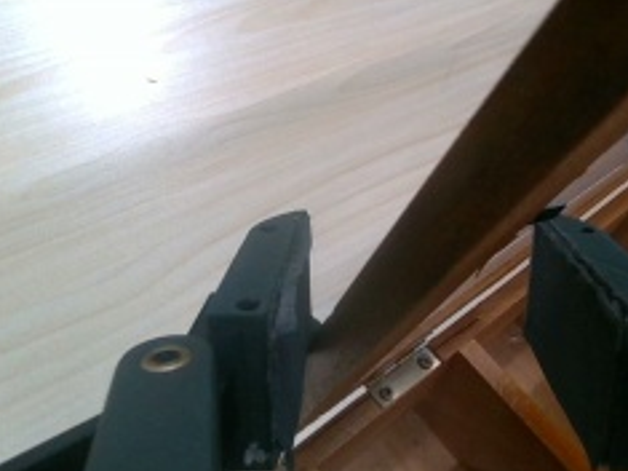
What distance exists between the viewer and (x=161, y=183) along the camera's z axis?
0.855 ft

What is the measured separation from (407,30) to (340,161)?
0.138 m

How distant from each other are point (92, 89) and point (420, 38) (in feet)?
0.666

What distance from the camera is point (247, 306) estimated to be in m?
0.076

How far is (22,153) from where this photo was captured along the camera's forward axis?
0.845ft

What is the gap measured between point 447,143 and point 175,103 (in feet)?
0.472

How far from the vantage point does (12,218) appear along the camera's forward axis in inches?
9.34

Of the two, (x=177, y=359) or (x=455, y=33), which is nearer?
(x=177, y=359)

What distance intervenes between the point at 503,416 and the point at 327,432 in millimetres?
56

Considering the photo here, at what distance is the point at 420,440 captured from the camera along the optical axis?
0.679 ft

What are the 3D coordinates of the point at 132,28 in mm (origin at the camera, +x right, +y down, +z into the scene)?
(-98, -113, 323)

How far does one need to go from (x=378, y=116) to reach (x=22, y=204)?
17.6 cm

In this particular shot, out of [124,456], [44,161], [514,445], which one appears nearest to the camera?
[124,456]

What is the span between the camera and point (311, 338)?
94 millimetres

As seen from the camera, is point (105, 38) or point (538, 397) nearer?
point (538, 397)

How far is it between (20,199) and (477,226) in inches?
8.96

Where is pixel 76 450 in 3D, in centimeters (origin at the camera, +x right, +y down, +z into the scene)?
(-2.7, 2.4, 6.9)

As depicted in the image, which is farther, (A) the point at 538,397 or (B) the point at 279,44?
(B) the point at 279,44

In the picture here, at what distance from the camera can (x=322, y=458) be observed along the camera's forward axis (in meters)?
0.153

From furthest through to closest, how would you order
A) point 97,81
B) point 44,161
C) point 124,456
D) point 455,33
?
point 455,33
point 97,81
point 44,161
point 124,456

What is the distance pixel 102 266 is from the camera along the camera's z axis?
0.758 ft

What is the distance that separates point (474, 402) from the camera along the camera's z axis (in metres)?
0.181

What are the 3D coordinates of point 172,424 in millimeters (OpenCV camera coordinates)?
(-14, 19, 59)
